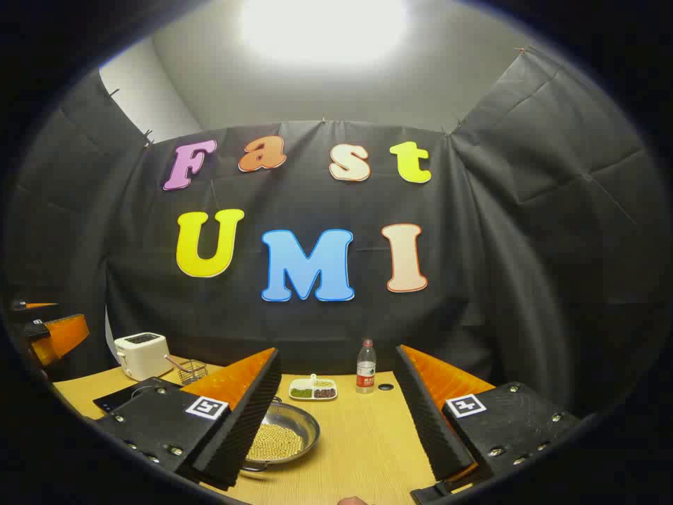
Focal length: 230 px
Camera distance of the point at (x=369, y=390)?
601 millimetres.
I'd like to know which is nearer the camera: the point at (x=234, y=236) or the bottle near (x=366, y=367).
The bottle near (x=366, y=367).
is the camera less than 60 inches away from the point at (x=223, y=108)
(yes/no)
No.
